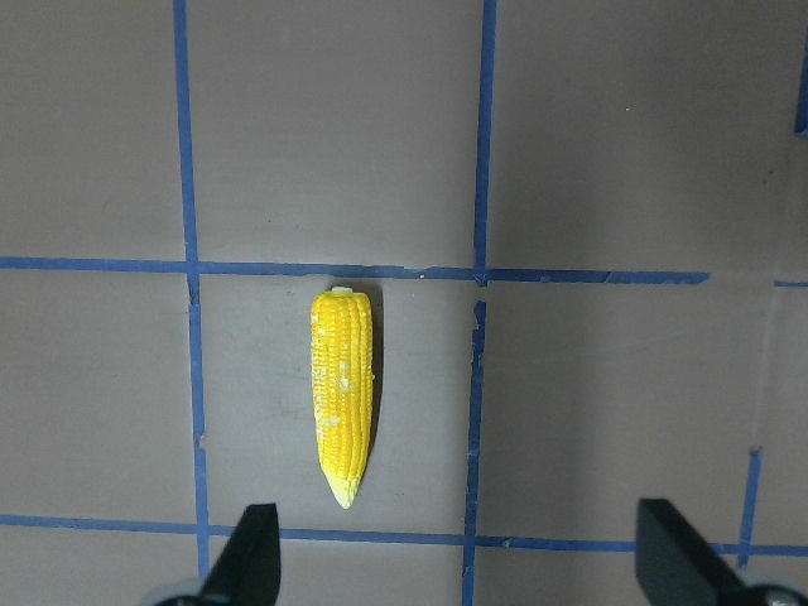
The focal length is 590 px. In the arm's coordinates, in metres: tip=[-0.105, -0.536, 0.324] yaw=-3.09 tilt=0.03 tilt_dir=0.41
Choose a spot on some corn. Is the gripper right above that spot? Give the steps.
Corn: at (341, 312)
Spot straight below the gripper: (437, 325)
Error right in the picture ≈ -0.072 m
Error up in the picture ≈ 0.019 m
Picture right, in the arm's axes = (cos(yaw), sin(yaw)) = (cos(-3.09), sin(-3.09)) = (-0.999, -0.052)
Picture up, in the arm's axes = (-sin(yaw), cos(yaw)) = (0.052, -0.999)
Move = error right × picture right + error up × picture up = -0.072 × (-0.999, -0.052) + 0.019 × (0.052, -0.999) = (0.073, -0.015) m
Target = tip + move = (-0.105, -0.536) + (0.073, -0.015) = (-0.032, -0.551) m
Length of the move = √(0.073² + (-0.015)²) = 0.075 m
Lined up (within 0.02 m)? 0.075 ≥ 0.02, so no
